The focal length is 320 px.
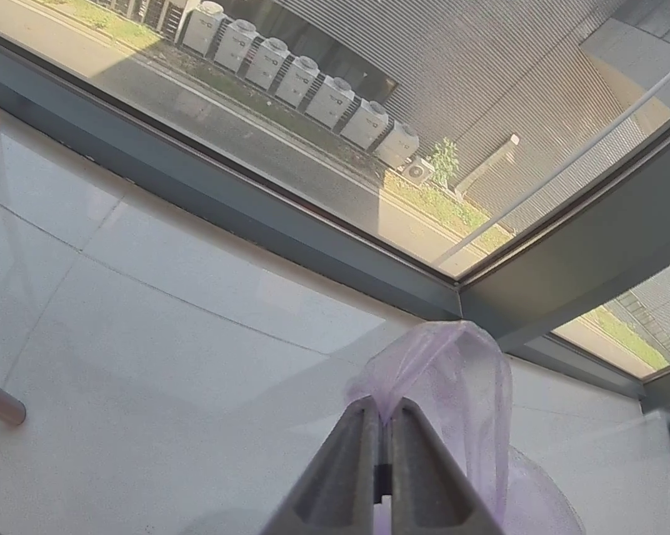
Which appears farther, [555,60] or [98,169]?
[98,169]

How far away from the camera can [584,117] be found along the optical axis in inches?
14.53

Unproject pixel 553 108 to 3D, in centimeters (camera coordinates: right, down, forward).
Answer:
(31.7, -23.0, 37.5)

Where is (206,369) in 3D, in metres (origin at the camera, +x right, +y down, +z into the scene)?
(-0.159, 0.127, 0.385)

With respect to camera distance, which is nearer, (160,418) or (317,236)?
(160,418)

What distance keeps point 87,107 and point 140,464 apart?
1.618ft

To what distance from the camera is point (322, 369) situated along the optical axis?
0.471 metres

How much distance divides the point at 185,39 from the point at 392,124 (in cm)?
40.3

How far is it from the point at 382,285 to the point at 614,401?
1214 millimetres

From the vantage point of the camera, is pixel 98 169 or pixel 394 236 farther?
pixel 394 236

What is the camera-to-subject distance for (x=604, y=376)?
912mm

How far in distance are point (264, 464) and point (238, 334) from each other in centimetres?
16.7

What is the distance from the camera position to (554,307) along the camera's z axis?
434 millimetres

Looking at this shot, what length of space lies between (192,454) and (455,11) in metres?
0.610

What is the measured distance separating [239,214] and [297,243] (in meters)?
0.098

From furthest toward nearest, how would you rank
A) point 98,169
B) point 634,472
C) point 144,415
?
point 634,472 → point 98,169 → point 144,415

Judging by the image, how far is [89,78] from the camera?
42.7 cm

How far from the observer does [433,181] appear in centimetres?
50.9

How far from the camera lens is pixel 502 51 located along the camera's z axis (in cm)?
33.7

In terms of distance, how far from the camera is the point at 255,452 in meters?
0.364

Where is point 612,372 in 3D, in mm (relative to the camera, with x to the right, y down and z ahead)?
(1046, 435, 961)

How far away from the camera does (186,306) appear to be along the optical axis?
0.410 metres

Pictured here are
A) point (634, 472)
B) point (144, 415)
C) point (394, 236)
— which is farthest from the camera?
point (634, 472)
